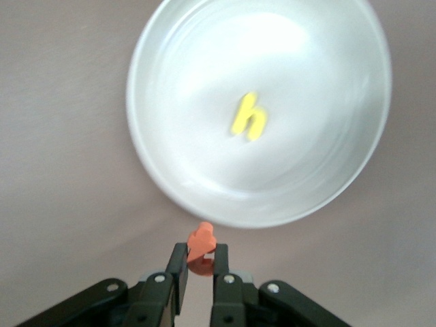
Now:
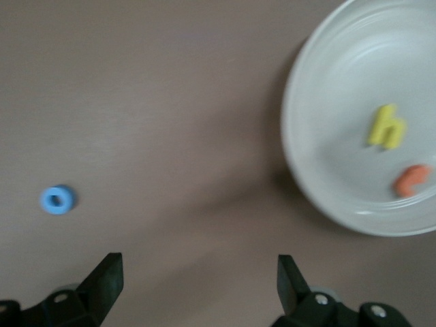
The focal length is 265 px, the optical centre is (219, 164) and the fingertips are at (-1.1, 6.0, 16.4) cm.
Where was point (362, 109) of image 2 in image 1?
[225, 96]
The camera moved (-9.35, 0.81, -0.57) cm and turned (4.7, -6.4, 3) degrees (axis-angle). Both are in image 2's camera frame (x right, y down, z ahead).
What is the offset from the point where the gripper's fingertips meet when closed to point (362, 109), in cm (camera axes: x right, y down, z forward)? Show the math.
In image 1: (225, 96)
Lens distortion: small
Without the rotation = (225, 96) rotated by (-4.7, 6.4, -3) degrees = (251, 117)
Parallax in x = 251 − 362 = -111 px
Pixels from centre = 251 − 219 = 32 px
Depth = (focal length × move right − pixels from centre × move ahead) ÷ parallax = (265 × (-9.35) − 32 × (-0.57)) ÷ (-111) = (-2477.75 − (-18.24)) ÷ (-111) = -2459.51 ÷ (-111) = 22.2 cm
Right of the camera ≈ 12.1 cm
Down from the camera ≈ -4.7 cm
Offset = (right, down, depth) − fingertips = (12.1, -4.7, 22.2) − (-1.1, 6.0, 16.4) = (13.2, -10.7, 5.8) cm
Is that point where the fingertips would close? no
